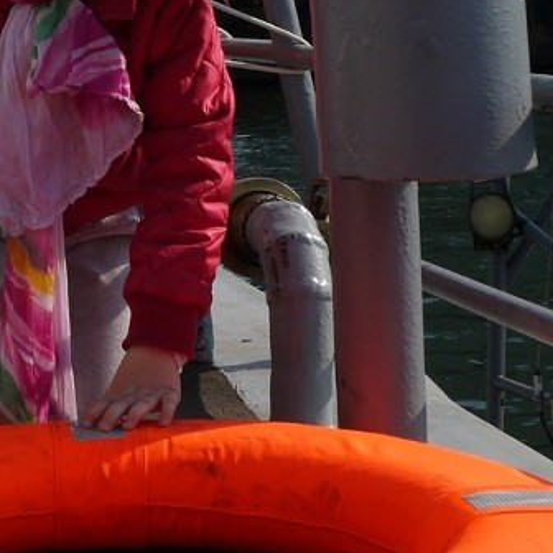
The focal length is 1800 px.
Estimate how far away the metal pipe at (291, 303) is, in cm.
233.8
